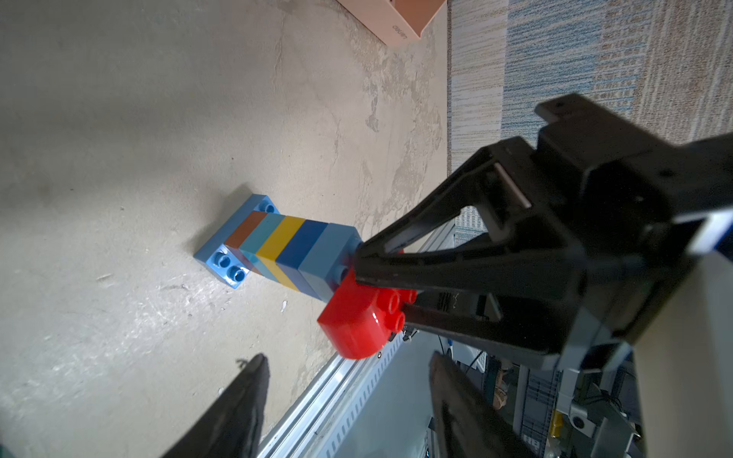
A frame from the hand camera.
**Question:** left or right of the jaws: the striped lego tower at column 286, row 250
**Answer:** left

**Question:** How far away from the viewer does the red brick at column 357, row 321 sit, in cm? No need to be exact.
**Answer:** 11 cm

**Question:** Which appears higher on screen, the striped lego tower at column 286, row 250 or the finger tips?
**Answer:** the striped lego tower at column 286, row 250

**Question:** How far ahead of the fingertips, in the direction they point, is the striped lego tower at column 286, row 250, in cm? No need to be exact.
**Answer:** 7 cm

